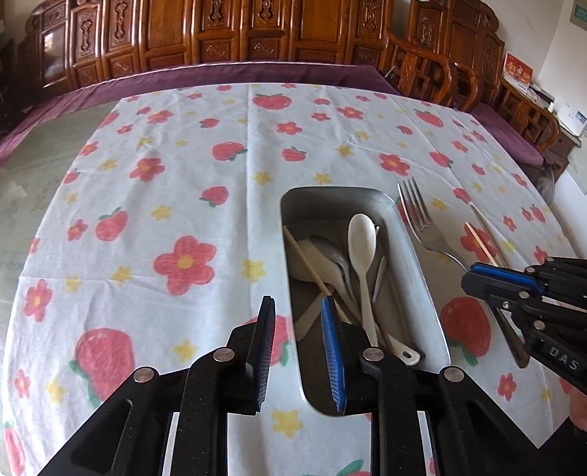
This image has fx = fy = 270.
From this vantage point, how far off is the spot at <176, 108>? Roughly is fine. Approximately 46 centimeters.
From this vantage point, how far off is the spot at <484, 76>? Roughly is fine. Approximately 105 centimeters.
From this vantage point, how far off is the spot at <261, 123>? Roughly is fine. Approximately 43 centimeters.
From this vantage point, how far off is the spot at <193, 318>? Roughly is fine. Approximately 23 centimeters.
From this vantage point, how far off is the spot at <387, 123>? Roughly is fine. Approximately 49 centimeters.
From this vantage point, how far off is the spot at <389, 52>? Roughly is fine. Approximately 97 centimeters.
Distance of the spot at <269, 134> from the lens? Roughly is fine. Approximately 42 centimeters.
